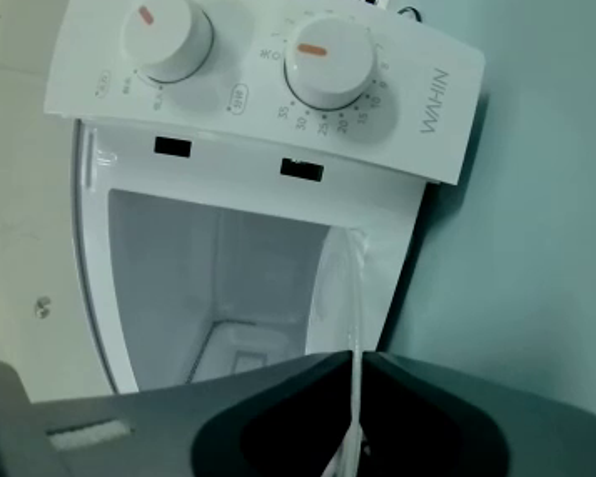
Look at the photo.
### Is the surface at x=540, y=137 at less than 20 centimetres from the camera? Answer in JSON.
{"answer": true}

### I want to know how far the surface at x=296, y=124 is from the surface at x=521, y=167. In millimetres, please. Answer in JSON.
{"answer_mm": 121}

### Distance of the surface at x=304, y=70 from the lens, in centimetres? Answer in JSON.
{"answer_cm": 9.6}

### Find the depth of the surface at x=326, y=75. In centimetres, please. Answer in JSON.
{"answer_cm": 9.6}

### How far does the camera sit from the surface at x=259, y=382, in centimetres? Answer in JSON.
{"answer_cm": 7.4}

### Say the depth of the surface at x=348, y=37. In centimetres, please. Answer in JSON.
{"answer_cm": 9.1}

